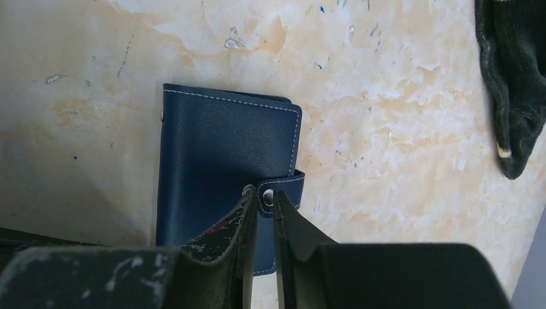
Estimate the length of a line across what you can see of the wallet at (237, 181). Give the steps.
Physical size: about 8.2 cm
Edge pixels: (159, 173), (302, 189)
Size in the image = sqrt((302 - 159)^2 + (189 - 173)^2) = 144 px
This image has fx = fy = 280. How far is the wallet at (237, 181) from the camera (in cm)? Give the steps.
Depth = focal length * physical size / size in the image = 280 * 8.2 / 144 = 15.9 cm
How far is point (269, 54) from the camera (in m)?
0.164
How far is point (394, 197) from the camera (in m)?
0.235
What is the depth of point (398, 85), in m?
0.212
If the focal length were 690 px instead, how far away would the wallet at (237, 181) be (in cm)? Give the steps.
Depth = focal length * physical size / size in the image = 690 * 8.2 / 144 = 39.3 cm
